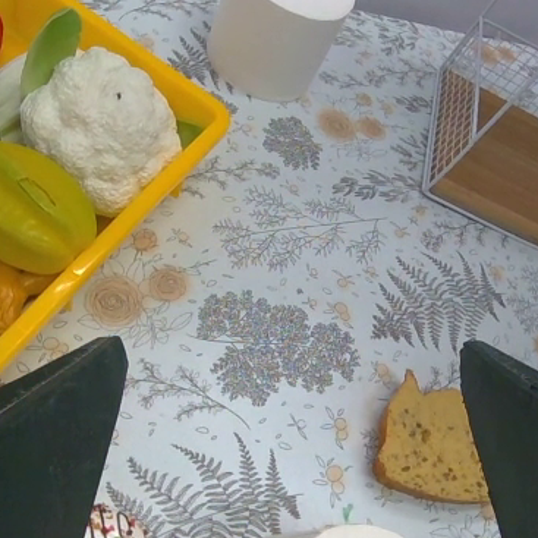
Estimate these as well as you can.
Query: Horizontally, relative to the bread slice, is the cauliflower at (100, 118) left or right in the picture?
Result: Left.
Query: Tell me whether the cauliflower needs to go down or up in the image to reach the bread slice.
Result: Down.
